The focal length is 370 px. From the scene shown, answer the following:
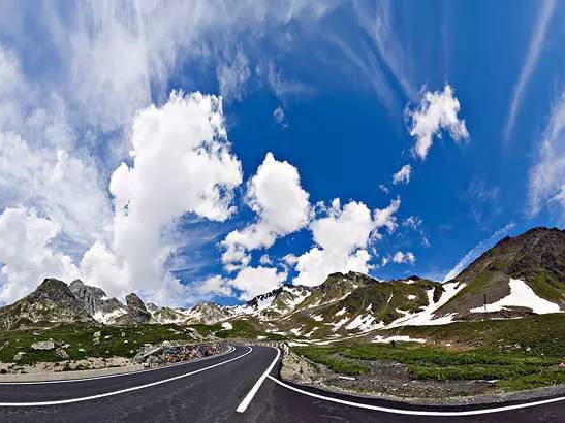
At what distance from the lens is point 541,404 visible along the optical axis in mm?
11207

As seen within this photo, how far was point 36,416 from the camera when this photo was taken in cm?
1003

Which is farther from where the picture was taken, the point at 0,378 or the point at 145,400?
the point at 0,378

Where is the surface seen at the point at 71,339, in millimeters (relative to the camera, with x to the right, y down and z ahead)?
(-37844, 23059, 64465)

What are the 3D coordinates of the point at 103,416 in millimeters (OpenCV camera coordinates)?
(-4970, 5692, 10005)

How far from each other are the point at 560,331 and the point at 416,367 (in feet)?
114

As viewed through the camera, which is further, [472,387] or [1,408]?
[472,387]

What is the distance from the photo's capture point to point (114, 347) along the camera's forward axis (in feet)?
188

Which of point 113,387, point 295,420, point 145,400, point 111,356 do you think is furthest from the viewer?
point 111,356

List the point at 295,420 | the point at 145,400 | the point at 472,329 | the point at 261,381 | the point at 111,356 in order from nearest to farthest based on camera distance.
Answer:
the point at 295,420 < the point at 145,400 < the point at 261,381 < the point at 111,356 < the point at 472,329

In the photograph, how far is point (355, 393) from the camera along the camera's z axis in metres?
14.7

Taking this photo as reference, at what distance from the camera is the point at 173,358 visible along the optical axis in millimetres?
40453

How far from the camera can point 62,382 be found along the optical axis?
18994mm

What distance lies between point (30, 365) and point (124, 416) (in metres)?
29.8

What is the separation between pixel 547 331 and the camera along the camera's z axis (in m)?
52.5

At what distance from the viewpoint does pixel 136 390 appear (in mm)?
15023

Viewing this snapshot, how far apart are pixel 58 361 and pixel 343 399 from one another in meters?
34.7

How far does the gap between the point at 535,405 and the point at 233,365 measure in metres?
24.6

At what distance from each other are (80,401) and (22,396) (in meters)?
3.46

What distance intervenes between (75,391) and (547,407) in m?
16.9

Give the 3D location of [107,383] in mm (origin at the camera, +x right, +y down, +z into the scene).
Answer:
(-8806, 8658, 18151)

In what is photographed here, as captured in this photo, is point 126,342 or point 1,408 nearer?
point 1,408

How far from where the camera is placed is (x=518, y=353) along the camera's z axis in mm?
46051
